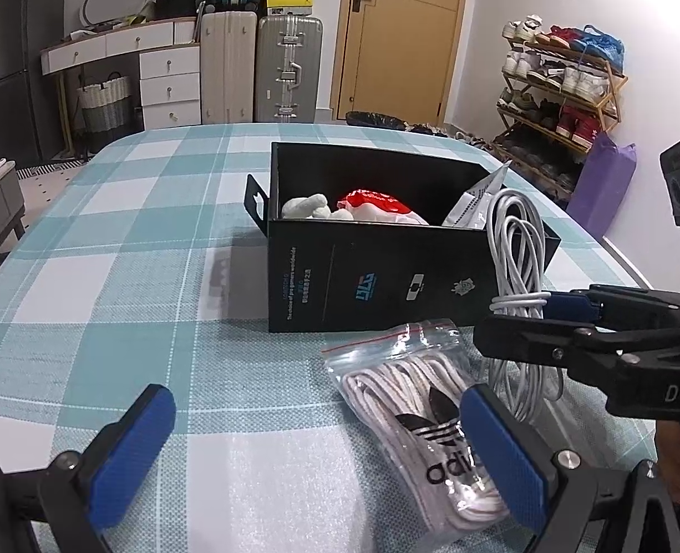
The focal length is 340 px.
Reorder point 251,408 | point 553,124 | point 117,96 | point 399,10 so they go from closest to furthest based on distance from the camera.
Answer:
point 251,408, point 553,124, point 117,96, point 399,10

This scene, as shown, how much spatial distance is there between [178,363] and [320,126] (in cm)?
49.5

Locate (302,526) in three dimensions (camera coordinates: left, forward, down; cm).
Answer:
(1.4, 11.0, 10.0)

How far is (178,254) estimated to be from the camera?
23.2cm

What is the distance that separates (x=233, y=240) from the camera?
10.02 inches

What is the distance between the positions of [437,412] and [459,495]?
40 millimetres

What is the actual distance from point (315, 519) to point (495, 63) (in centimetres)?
252.8

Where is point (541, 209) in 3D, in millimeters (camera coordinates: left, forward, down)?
(-286, 416, -96)

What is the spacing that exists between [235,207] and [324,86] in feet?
7.24

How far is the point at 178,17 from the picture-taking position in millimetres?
1254

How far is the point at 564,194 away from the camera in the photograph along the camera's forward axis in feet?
4.14

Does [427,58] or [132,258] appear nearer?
[132,258]

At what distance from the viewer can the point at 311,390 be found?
0.536 feet

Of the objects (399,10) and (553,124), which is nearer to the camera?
(553,124)

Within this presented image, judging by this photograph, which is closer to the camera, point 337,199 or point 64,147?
point 337,199

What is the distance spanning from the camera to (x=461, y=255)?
175 mm

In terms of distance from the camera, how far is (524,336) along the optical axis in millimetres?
120

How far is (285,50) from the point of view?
1481mm

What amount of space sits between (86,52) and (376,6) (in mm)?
1820

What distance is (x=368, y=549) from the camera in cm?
10.4

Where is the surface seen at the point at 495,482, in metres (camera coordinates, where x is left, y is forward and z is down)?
(-0.045, 0.077, 0.057)

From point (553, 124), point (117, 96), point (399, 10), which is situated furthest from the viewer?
point (399, 10)
